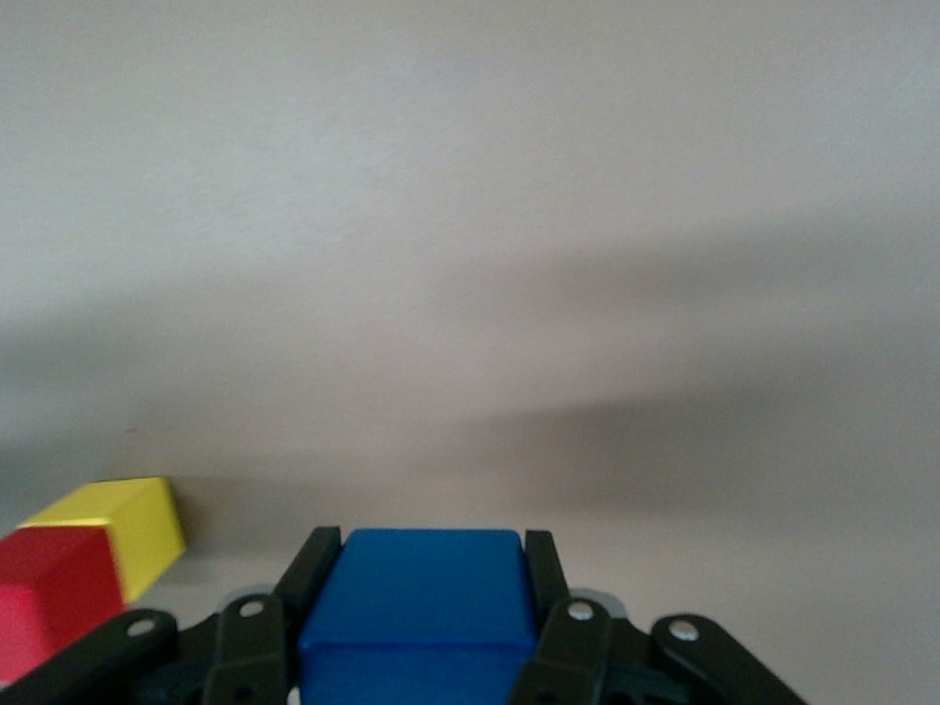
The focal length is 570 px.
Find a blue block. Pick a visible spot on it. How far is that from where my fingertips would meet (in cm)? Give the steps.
Where the fingertips would meet: pixel (436, 561), depth ~ 16.4 cm
Blue block: pixel (417, 602), depth ~ 12.7 cm
Forward = object depth - fingertip depth = 12.7 - 16.4 = -3.7 cm
Right of the fingertips ~ -0.2 cm
Down from the fingertips ~ -0.4 cm
Distance = sqrt(forward**2 + right**2 + down**2) = sqrt((-3.7)**2 + (-0.2)**2 + (-0.4)**2) = 3.7 cm
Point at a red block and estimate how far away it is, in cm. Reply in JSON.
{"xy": [52, 602], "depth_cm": 23.9}
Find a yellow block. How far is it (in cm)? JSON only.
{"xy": [129, 526], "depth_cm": 29.2}
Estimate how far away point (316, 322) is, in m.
0.30
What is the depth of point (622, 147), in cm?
26.4
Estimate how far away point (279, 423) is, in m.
0.31
